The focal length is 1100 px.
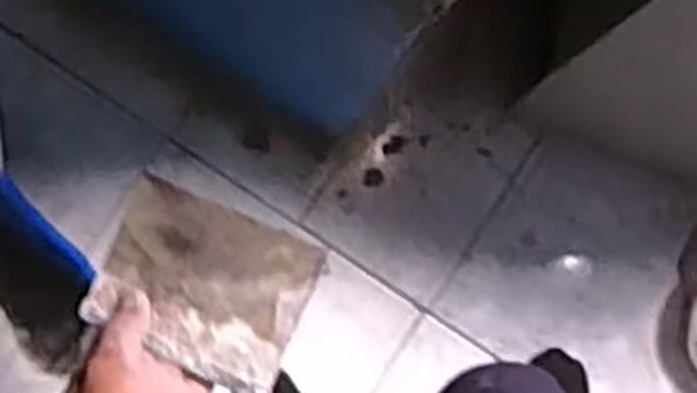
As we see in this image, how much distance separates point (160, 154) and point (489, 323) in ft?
1.57

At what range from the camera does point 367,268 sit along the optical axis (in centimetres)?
143.6

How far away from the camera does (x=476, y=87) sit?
1.42m

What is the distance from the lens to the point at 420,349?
1.41 meters

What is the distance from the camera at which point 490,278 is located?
1439 mm

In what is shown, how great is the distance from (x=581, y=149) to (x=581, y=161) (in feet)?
0.05

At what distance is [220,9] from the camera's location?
1.29 m

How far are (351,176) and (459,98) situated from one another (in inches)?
6.81

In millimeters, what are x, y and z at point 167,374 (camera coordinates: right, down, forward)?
(-99, 97, 601)

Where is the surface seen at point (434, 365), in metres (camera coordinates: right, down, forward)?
(0.110, 0.217, 1.416)

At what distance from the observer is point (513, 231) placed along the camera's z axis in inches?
56.90

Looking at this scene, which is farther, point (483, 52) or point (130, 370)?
point (483, 52)

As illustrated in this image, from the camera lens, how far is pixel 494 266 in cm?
144.0

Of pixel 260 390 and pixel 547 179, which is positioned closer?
pixel 260 390

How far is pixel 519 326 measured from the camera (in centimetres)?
142.6

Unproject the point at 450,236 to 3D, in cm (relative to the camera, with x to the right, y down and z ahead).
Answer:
(13.3, 5.2, 143.9)

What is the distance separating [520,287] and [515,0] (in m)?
0.37

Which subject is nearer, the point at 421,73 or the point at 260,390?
the point at 260,390

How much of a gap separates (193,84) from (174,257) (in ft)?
2.62

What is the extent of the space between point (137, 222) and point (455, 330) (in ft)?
2.82

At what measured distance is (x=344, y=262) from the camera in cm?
143.5
